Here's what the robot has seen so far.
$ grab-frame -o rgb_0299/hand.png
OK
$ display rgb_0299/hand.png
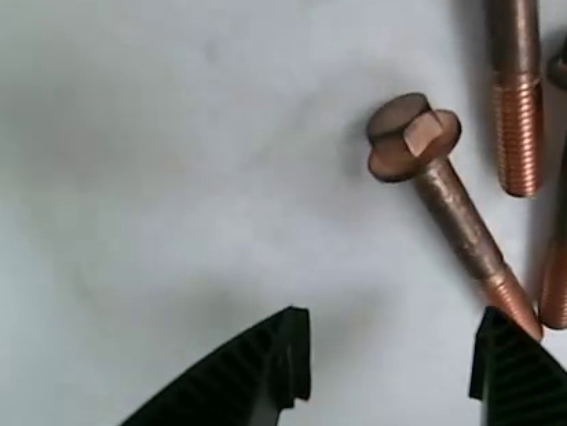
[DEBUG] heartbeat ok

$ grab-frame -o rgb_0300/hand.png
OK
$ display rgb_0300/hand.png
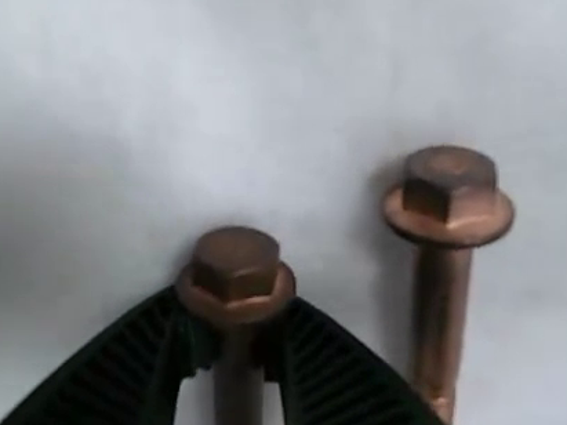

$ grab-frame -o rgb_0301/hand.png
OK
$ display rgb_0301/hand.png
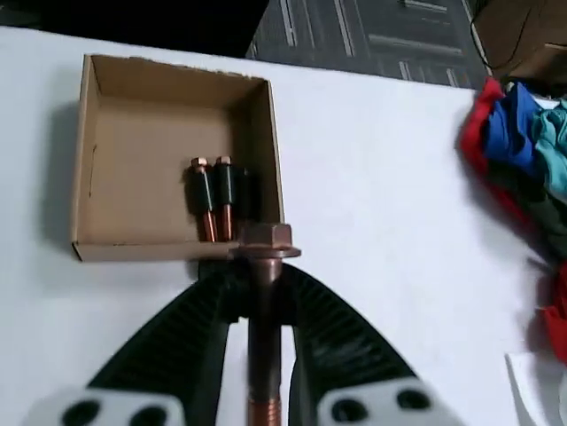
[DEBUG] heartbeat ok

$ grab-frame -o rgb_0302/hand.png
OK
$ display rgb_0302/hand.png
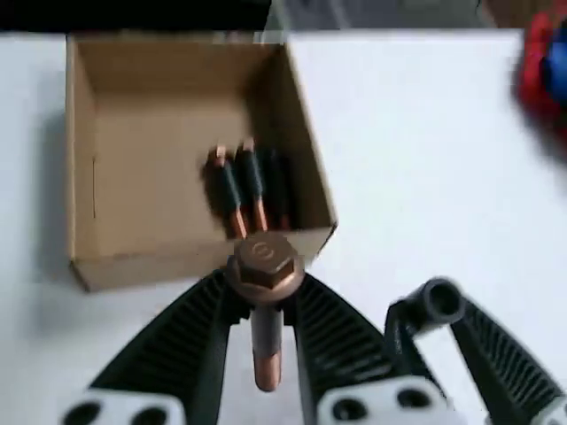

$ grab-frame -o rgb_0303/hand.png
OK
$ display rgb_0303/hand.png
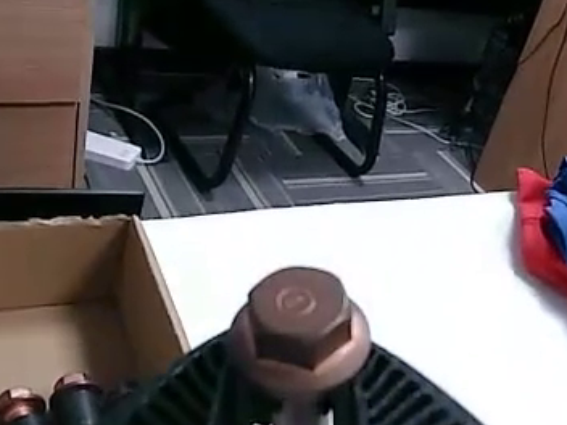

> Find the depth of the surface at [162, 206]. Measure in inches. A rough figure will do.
about 69 inches
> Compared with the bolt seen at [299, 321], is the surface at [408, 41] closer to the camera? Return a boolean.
false
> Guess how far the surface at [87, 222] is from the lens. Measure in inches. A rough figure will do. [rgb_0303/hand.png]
about 14 inches
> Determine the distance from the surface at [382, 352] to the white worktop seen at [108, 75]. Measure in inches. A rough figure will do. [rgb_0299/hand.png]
about 4 inches
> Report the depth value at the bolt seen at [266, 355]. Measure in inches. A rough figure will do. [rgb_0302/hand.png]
about 5 inches
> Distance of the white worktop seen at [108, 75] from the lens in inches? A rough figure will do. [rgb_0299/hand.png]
about 6 inches
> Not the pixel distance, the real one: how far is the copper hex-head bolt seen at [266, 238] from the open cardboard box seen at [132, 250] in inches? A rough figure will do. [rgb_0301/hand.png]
about 8 inches
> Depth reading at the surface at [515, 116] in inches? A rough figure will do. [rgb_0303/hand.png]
about 82 inches
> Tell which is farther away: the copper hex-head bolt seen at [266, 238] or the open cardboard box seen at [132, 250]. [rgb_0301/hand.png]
the open cardboard box
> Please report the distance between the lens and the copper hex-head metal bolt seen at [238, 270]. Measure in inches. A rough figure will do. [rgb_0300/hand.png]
about 5 inches
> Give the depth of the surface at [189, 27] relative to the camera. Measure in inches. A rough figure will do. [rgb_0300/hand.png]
about 5 inches
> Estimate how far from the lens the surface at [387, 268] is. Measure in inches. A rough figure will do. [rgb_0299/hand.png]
about 7 inches
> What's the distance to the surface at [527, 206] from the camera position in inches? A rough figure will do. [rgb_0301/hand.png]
about 17 inches
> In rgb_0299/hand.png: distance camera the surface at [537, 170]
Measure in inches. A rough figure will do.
about 6 inches
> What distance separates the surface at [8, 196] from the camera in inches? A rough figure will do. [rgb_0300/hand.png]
about 5 inches
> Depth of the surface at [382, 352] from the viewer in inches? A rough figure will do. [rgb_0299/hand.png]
about 7 inches
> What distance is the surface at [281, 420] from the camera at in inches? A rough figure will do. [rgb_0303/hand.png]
about 5 inches
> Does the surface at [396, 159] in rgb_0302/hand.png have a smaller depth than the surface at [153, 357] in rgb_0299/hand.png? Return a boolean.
false
